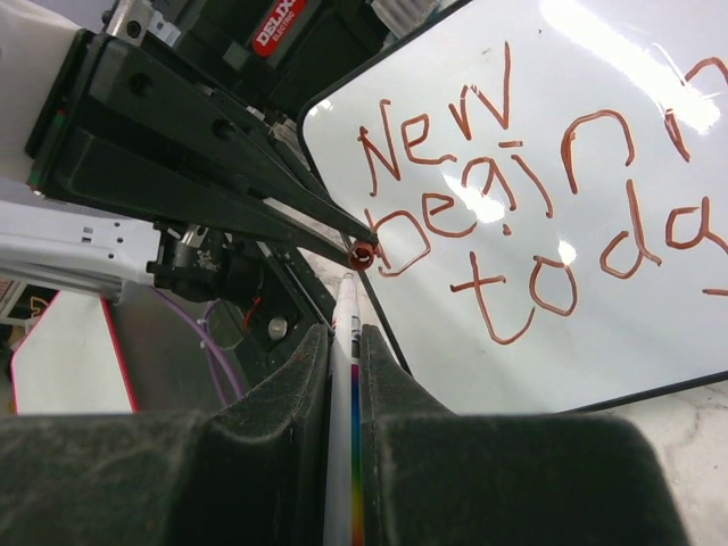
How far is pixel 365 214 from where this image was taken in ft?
1.155

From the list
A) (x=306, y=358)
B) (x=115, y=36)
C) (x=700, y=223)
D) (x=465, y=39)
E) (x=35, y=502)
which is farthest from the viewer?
(x=465, y=39)

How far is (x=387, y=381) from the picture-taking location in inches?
3.83

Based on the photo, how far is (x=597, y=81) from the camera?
0.910 feet

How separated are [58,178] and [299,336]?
389 millimetres

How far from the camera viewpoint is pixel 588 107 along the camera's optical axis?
282mm

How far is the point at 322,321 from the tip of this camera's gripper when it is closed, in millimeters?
378

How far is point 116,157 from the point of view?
0.158m

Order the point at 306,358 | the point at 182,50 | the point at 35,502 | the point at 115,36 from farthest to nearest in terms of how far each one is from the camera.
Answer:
the point at 182,50 → the point at 115,36 → the point at 306,358 → the point at 35,502

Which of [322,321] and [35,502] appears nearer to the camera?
[35,502]

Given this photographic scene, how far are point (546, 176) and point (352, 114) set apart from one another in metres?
0.150

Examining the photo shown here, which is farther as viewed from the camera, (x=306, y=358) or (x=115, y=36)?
(x=115, y=36)

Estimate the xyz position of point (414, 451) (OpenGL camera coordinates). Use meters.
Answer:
(0.003, -0.013, -0.033)

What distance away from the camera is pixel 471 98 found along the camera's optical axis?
30.7cm

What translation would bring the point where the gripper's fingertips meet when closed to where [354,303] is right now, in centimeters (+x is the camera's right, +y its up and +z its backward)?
(0.1, 1.0, -1.4)

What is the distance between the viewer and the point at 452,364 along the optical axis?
0.348 m

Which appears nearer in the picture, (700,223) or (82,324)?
(700,223)

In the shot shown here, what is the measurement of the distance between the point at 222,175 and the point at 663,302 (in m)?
0.278

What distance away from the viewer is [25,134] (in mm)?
155

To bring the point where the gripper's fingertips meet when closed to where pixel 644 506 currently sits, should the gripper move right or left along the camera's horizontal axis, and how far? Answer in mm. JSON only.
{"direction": "right", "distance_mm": 25}

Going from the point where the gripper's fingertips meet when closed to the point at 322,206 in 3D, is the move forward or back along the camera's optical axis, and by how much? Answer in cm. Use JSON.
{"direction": "forward", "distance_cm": 4.9}

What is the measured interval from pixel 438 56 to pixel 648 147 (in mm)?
149

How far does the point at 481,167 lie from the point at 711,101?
0.135m

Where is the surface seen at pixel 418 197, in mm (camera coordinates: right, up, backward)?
(38, 58, -334)

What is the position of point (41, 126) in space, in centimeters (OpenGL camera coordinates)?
(-11.5, 5.2, -15.6)

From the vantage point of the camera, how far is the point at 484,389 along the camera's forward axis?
1.125 feet

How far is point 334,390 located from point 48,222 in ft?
1.498
